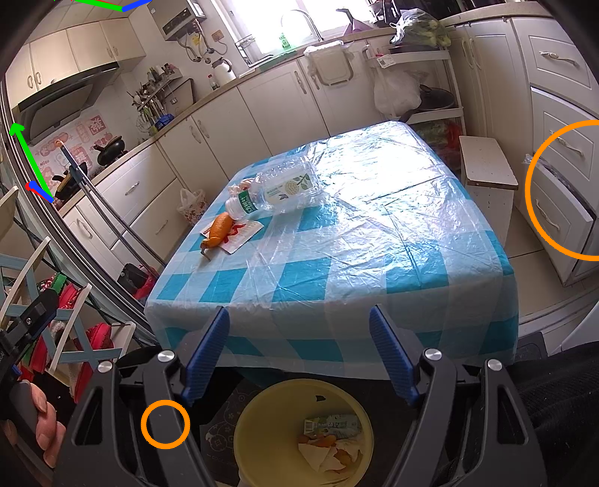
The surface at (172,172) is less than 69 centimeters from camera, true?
no
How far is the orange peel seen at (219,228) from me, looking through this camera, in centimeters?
36.5
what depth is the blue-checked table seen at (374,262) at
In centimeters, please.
21.1
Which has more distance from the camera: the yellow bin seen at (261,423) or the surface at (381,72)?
surface at (381,72)
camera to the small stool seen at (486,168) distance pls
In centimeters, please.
48.2
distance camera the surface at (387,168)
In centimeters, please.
33.5
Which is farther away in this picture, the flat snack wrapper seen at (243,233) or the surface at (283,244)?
flat snack wrapper seen at (243,233)
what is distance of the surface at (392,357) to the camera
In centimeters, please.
8.2
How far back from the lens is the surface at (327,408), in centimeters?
40.8
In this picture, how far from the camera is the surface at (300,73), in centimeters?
92.5
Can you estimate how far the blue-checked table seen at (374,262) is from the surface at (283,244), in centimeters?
12.7
